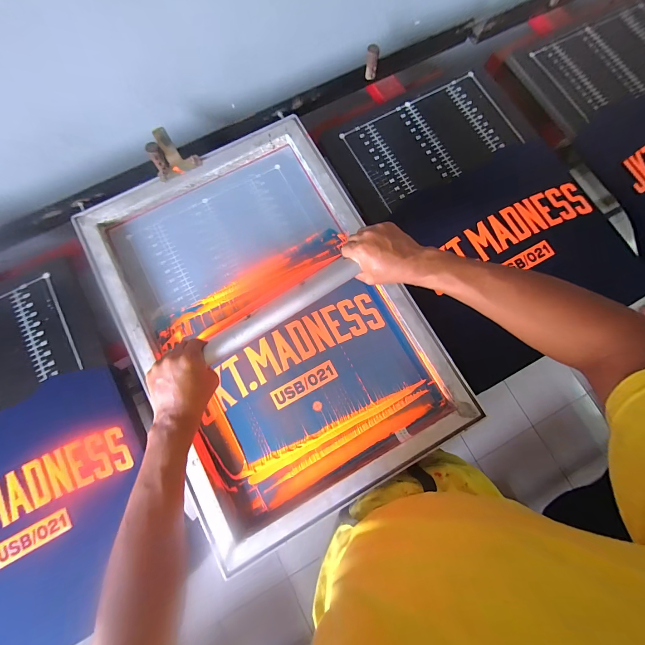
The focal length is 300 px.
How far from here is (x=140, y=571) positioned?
298mm

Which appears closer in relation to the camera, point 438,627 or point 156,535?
point 438,627

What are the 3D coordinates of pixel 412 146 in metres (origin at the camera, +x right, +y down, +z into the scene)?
(0.186, -0.363, 0.610)

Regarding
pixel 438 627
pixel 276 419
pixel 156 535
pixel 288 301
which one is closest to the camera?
pixel 438 627

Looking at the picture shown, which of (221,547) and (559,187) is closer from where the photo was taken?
(221,547)

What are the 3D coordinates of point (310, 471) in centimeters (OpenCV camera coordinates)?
(-1.9, 24.4, 48.4)

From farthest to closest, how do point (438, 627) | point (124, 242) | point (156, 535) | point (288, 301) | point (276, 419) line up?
point (124, 242) → point (276, 419) → point (288, 301) → point (156, 535) → point (438, 627)

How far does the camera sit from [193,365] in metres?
0.384

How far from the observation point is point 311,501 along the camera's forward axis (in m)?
0.445

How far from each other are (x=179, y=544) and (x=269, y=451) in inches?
6.70

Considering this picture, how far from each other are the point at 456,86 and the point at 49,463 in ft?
3.419

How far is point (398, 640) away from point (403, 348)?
374 mm

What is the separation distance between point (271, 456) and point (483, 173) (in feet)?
2.162

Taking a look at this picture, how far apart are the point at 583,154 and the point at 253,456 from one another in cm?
89.9

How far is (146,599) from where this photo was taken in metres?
0.290

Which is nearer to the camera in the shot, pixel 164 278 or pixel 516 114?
pixel 164 278

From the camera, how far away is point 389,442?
49.3 cm

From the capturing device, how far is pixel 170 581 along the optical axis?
31.7 cm

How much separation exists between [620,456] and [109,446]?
2.104 ft

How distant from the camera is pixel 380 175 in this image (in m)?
0.592

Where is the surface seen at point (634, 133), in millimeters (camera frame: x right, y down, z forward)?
(633, -383, 599)

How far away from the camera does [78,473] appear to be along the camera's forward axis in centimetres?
48.5

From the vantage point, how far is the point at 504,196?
0.574 metres
